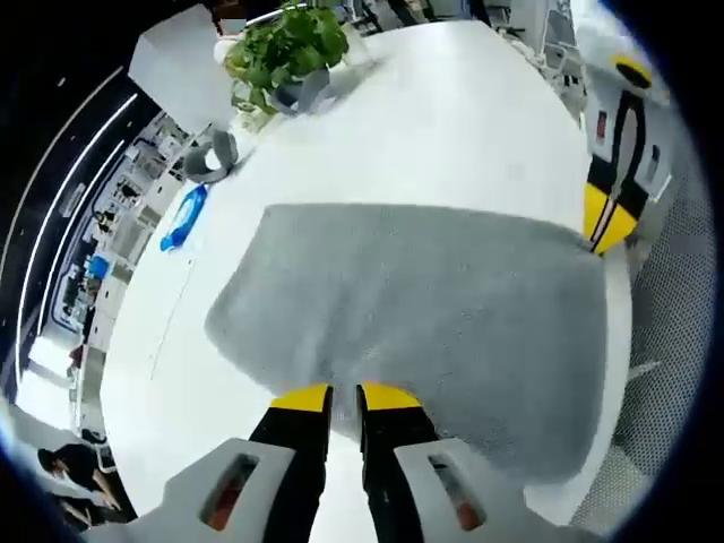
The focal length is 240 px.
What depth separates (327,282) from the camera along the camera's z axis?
0.656ft

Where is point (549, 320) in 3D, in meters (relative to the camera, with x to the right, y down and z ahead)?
(0.125, 0.029, 0.113)

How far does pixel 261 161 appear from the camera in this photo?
42.1 cm

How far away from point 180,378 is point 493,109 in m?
0.570

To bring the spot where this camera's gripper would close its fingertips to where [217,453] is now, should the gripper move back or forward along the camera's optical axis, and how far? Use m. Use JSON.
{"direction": "back", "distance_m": 0.079}

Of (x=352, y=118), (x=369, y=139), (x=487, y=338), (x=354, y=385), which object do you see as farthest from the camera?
(x=352, y=118)

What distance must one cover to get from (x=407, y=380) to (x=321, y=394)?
65 millimetres

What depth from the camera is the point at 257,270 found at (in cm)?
25.0

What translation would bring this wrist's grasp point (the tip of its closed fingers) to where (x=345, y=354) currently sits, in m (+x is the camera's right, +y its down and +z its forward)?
(-0.003, 0.005, 0.038)

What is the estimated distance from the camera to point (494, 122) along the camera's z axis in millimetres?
216

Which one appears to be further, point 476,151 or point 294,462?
point 476,151

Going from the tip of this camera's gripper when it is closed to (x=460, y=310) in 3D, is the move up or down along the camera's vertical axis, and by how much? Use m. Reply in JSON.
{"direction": "up", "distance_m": 0.028}

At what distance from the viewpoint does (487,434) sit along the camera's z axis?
9.9 cm

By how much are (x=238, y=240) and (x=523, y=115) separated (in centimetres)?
43.7

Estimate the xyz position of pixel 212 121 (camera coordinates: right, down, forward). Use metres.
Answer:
(-1.775, -1.929, 2.152)

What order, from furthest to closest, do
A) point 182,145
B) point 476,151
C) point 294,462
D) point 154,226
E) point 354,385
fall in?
point 182,145
point 154,226
point 476,151
point 354,385
point 294,462

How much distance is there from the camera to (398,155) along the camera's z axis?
0.823 ft

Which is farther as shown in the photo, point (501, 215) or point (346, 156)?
point (346, 156)

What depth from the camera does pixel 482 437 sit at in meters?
0.100

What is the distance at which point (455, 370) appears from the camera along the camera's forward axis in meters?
0.127

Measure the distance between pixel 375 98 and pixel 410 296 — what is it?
0.398 m

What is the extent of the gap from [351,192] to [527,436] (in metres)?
0.270

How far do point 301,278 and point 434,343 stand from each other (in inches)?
5.12

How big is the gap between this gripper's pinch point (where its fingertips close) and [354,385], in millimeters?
33

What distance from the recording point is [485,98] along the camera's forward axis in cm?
24.3

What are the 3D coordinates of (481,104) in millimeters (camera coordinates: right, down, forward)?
(183, -244, 240)
